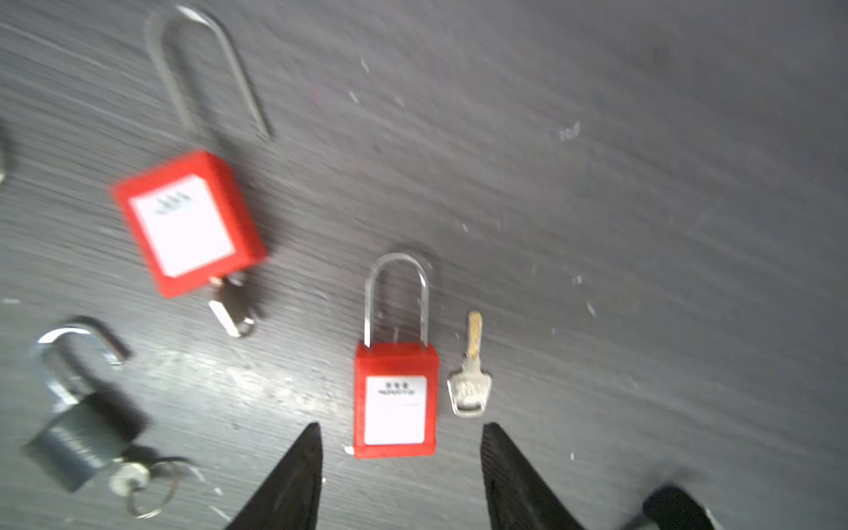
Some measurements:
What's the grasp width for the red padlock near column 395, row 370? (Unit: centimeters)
I'd put it at 3.7 centimeters.
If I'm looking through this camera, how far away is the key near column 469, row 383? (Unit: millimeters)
Roughly 158 millimeters from the viewpoint.
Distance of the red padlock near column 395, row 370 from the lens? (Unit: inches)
Its depth is about 5.3 inches.
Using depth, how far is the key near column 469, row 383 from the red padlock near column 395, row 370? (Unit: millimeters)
Best guess: 47 millimeters.
